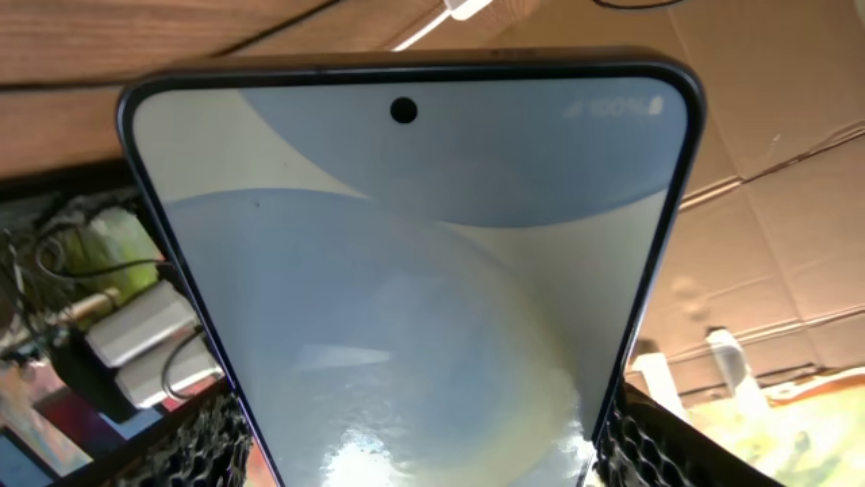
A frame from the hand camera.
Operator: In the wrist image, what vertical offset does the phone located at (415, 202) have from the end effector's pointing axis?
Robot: 4.9 centimeters up
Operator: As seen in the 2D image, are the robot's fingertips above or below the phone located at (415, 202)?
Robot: below
